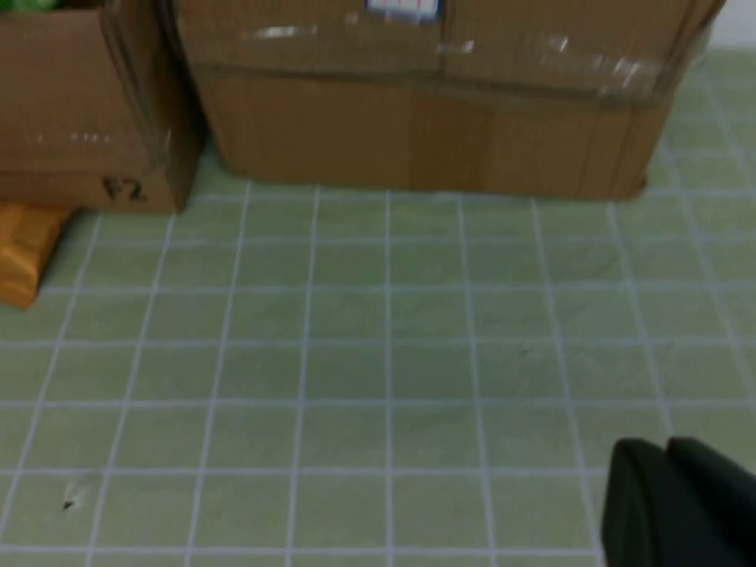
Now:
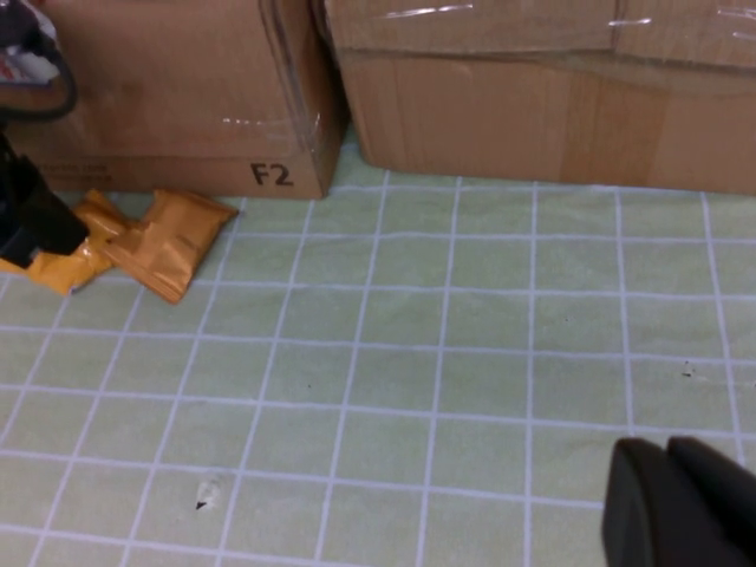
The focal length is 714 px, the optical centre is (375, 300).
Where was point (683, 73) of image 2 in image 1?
[506, 90]
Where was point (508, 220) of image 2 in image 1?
[364, 225]
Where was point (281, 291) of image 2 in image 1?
[144, 296]
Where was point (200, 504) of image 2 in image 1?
[67, 505]
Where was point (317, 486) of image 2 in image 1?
[187, 477]
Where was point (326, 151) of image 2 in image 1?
[188, 161]
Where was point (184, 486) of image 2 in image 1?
[50, 488]
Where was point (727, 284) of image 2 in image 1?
[552, 275]
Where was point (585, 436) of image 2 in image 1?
[438, 412]
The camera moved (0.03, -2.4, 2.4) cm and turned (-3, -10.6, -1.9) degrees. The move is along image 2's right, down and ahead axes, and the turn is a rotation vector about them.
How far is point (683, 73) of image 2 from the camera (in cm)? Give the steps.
Match in image 1: (506, 90)
Lens distortion: small
With the camera's turn undone = (506, 90) rotated by (3, 10.6, 1.9) degrees = (661, 43)
Disparity in y = 43 − 73 = -30 px
Pixels from centre = 43 − 300 = -257 px
Depth = (focal length × move down − pixels from centre × move ahead) / disparity = (714 × (-2.4) − (-257) × 2.4) / (-30) = (-1713.6 − (-616.8)) / (-30) = -1096.8 / (-30) = 36.6 cm
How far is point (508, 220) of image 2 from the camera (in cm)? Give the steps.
Match in image 1: (364, 225)
Lens distortion: small
With the camera's turn undone = (364, 225) rotated by (3, 10.6, 1.9) degrees = (501, 187)
Disparity in y = 187 − 220 = -33 px
Pixels from centre = 187 − 300 = -113 px
Depth = (focal length × move down − pixels from centre × move ahead) / disparity = (714 × (-2.4) − (-113) × 2.4) / (-33) = (-1713.6 − (-271.2)) / (-33) = -1442.4 / (-33) = 43.7 cm
